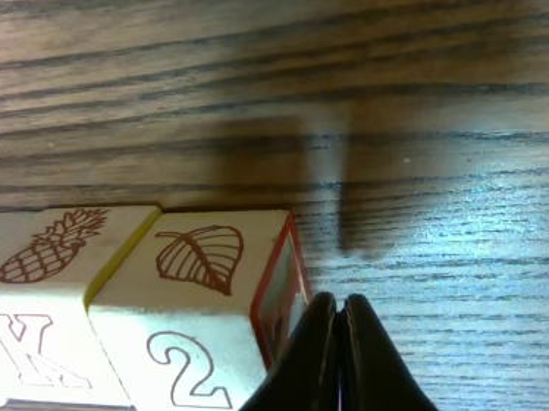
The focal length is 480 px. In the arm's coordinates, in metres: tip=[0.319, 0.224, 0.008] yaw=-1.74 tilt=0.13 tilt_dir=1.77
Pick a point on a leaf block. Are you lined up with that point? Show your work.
Leaf block: pixel (209, 267)
Spot straight below the gripper: (345, 269)
Gap right in the image ≈ -0.023 m
Gap up in the image ≈ 0.014 m
Image right, in the arm's axes = (cos(yaw), sin(yaw)) = (cos(-1.74), sin(-1.74)) = (-0.168, -0.986)
Image up, in the arm's axes = (-sin(yaw), cos(yaw)) = (0.986, -0.168)
Move = gap right × image right + gap up × image up = -0.023 × (-0.168, -0.986) + 0.014 × (0.986, -0.168) = (0.018, 0.020) m
New position = tip + move = (0.319, 0.224) + (0.018, 0.020) = (0.337, 0.244) m
Length of the move = √(0.018² + 0.020²) = 0.027 m
Lined up (within 0.02 m)? 0.027 ≥ 0.02, so no
